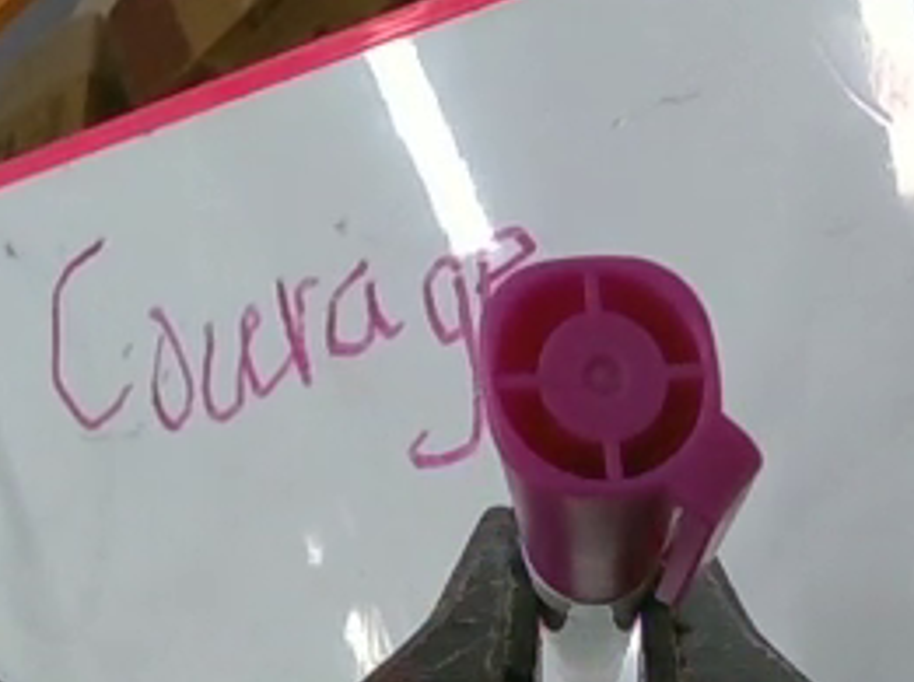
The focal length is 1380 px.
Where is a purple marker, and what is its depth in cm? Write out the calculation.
Location: (628, 463)
Endpoints: (506, 461), (718, 400)
Size in pixels = √((718 − 506)² + (461 − 400)²) = 221 px
True size ≈ 1.1 cm
Depth = focal length × true size / size in pixels = 1380 × 1.1 / 221 = 6.9 cm
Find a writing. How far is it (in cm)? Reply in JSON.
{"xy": [194, 372], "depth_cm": 32.5}
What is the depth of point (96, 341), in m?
0.340
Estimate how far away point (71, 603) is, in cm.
35.7
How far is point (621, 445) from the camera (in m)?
0.070
